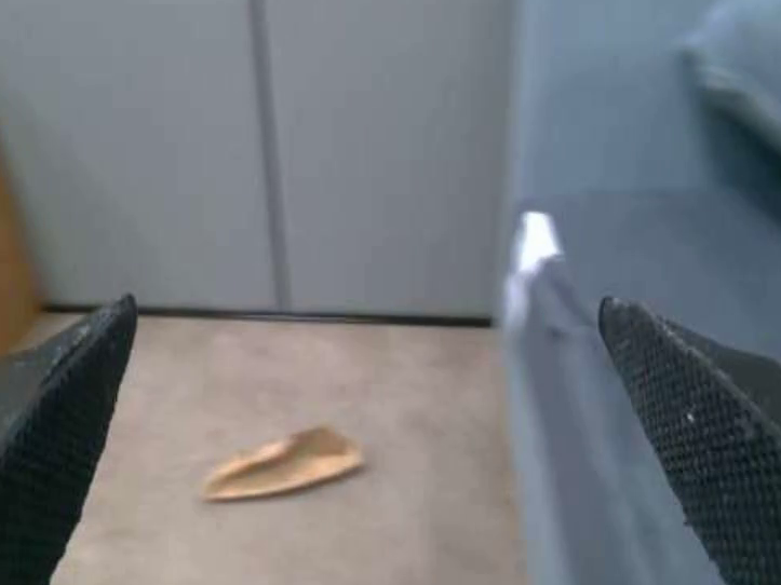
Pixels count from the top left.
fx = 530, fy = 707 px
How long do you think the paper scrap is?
23.2 cm.
